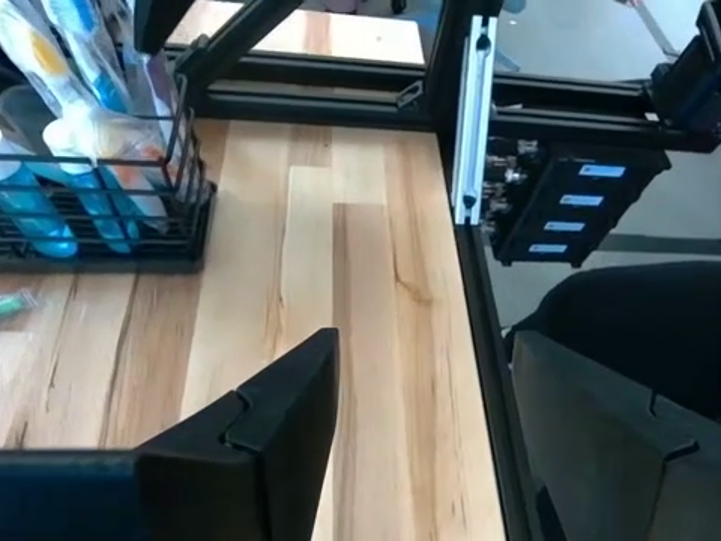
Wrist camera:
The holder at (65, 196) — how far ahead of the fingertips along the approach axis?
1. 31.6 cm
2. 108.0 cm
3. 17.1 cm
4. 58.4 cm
3
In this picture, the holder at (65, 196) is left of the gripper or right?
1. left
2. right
1
